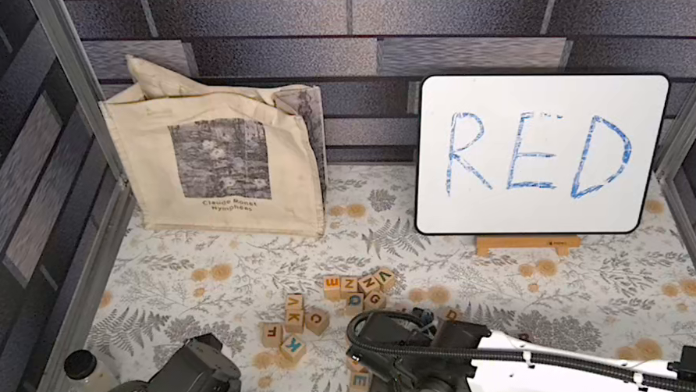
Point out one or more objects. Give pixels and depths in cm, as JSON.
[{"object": "wooden whiteboard stand", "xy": [484, 244], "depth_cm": 106.8}, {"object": "whiteboard with RED", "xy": [549, 152], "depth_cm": 98.4}, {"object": "beige canvas tote bag", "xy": [192, 153], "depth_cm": 100.8}]
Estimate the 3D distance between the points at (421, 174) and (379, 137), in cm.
25.9
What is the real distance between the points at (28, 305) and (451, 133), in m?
0.760
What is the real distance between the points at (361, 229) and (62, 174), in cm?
56.6
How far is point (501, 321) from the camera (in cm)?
100.0
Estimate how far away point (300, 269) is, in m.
1.071
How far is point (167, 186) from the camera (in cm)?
104.1
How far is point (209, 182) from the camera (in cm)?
104.3
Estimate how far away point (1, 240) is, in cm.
86.0
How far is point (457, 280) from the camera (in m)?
1.049
